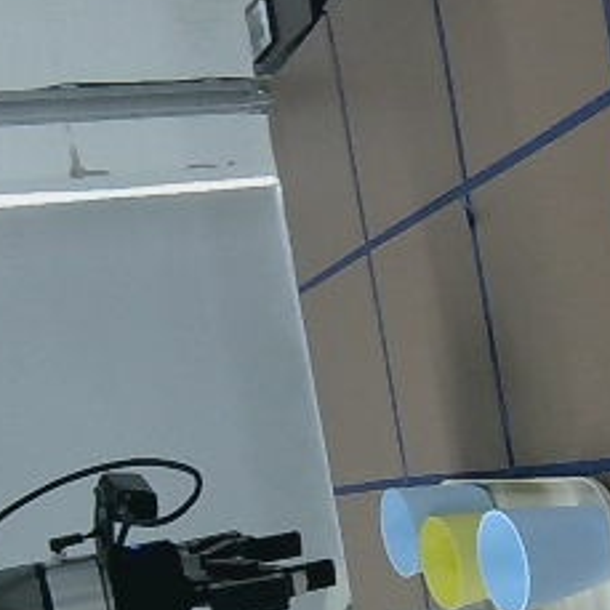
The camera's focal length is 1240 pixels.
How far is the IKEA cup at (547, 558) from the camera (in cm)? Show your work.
Actual span ≈ 6.5 cm
Edges: (538, 507), (555, 599)
Span in the image = sqrt((555 - 538)^2 + (599 - 507)^2) = 94 px
Distance = focal length * actual span / span in the image = 1240 * 6.5 / 94 = 85.7 cm
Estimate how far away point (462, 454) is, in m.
1.116
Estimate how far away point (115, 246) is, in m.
2.582
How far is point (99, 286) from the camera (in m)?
2.567
